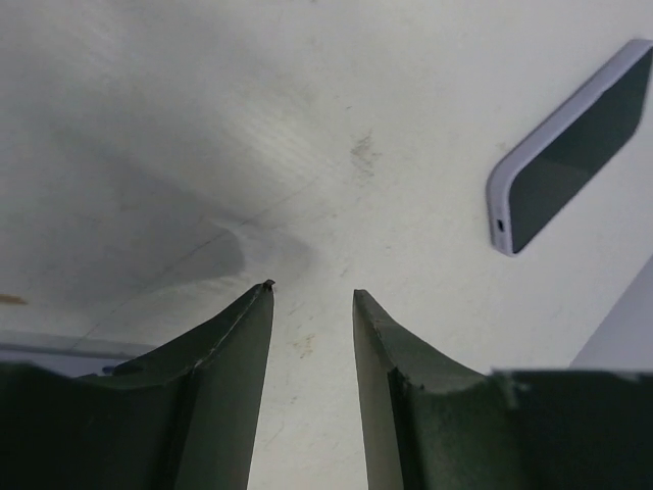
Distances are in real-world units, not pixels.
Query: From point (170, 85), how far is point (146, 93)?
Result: 0.3 inches
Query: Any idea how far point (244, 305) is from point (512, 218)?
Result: 7.3 inches
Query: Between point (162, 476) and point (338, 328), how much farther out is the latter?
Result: 5.9 inches
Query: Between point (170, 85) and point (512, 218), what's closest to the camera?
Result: point (170, 85)
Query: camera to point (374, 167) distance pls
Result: 6.8 inches
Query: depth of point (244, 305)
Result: 4.7 inches
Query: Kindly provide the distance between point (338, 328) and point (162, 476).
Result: 6.0 inches
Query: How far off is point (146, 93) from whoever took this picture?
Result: 4.3 inches
